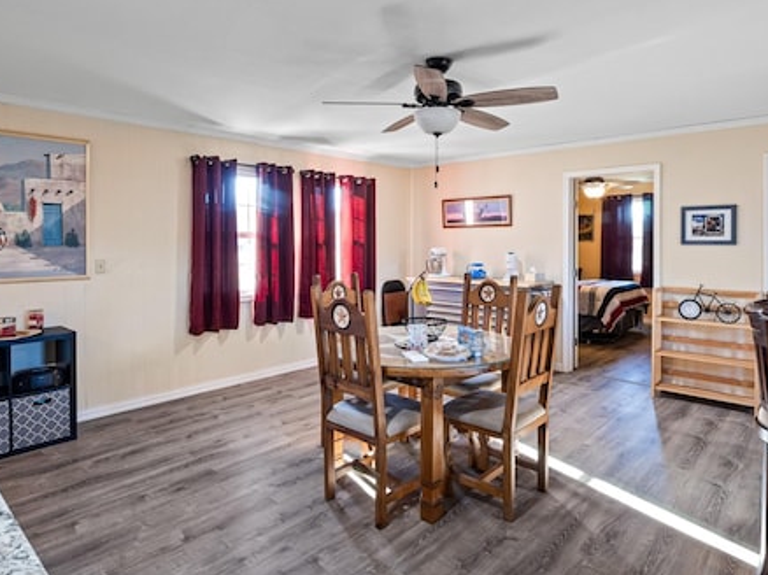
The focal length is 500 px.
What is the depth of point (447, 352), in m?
2.689
